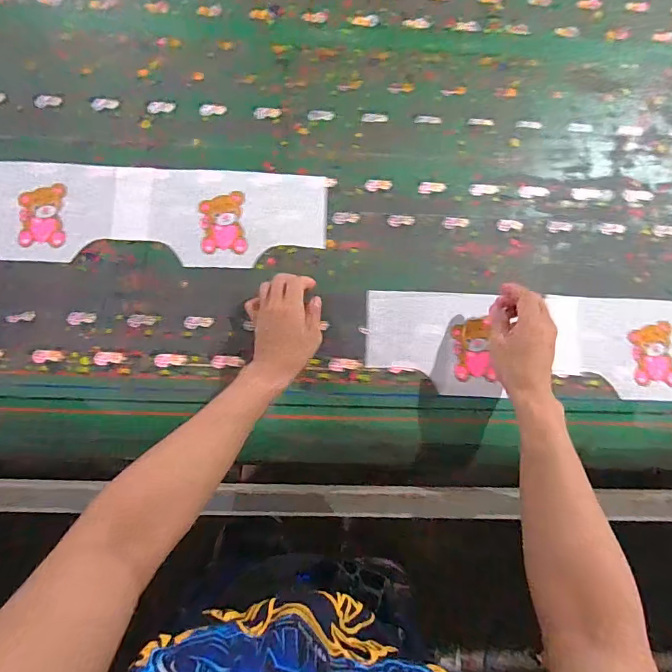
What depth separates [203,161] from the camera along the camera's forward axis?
59.8 centimetres

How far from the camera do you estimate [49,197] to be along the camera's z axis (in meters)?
0.577

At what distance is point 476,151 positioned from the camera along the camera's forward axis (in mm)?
627

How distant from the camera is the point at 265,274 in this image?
1.901 ft

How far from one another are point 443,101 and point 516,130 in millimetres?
115

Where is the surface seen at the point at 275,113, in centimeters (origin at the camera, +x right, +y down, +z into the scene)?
(-8.6, -31.6, 61.5)

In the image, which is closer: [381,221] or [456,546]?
[381,221]

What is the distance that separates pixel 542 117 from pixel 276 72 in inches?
15.39

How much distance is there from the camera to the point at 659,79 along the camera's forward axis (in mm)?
656

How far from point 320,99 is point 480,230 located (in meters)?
0.295

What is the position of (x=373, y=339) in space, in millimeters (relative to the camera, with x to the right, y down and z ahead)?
(50, 5, 579)

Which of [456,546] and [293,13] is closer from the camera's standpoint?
[293,13]

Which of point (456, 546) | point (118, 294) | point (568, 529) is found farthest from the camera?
point (456, 546)

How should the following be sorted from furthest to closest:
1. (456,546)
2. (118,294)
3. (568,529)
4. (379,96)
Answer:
1. (456,546)
2. (379,96)
3. (118,294)
4. (568,529)

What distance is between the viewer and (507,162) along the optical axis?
24.76 inches

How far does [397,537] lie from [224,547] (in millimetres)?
650

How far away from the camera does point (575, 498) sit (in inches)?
17.12

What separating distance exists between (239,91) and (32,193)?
0.315 meters

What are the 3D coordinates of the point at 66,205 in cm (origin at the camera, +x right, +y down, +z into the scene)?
(-36.6, -17.8, 58.1)

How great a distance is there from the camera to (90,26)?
2.021 ft

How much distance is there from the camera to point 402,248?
0.599 meters

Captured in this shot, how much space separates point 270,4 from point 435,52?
25.2 cm

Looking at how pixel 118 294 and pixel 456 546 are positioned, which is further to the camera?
pixel 456 546
